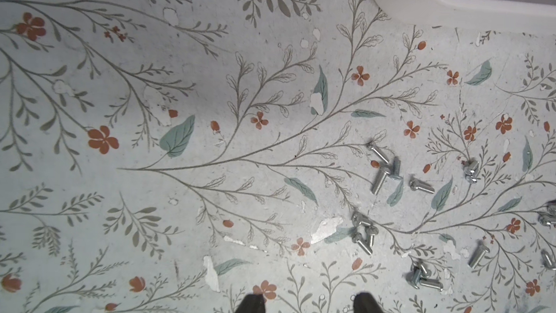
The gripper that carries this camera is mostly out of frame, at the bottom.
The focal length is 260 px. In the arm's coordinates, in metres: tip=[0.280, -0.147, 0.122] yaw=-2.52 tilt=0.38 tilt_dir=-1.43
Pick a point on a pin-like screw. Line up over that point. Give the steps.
Pin-like screw: pixel (383, 173)
Where the gripper would land: (289, 207)
Gap right in the image ≈ 0.080 m
Gap up in the image ≈ 0.024 m
Image right, in the arm's axes = (cos(yaw), sin(yaw)) = (cos(-2.52), sin(-2.52)) = (-0.813, -0.582)
Image up, in the arm's axes = (-sin(yaw), cos(yaw)) = (0.582, -0.813)
Move = gap right · image right + gap up · image up = 0.080 · (-0.813, -0.582) + 0.024 · (0.582, -0.813) = (-0.051, -0.066) m
New position = tip + move = (0.280, -0.147) + (-0.051, -0.066) = (0.229, -0.213) m
Distance to move = √((-0.051)² + (-0.066)²) = 0.083 m
Lined up before moving (within 0.02 m)? 0.083 ≥ 0.02, so no
